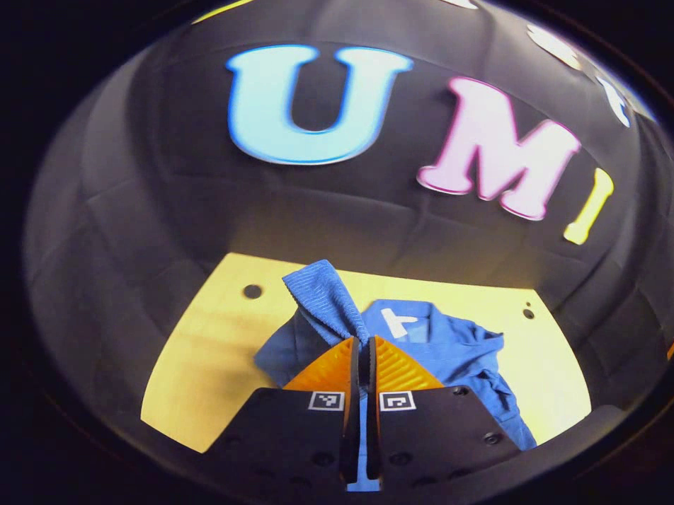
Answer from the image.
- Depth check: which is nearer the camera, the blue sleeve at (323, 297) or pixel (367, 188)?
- the blue sleeve at (323, 297)
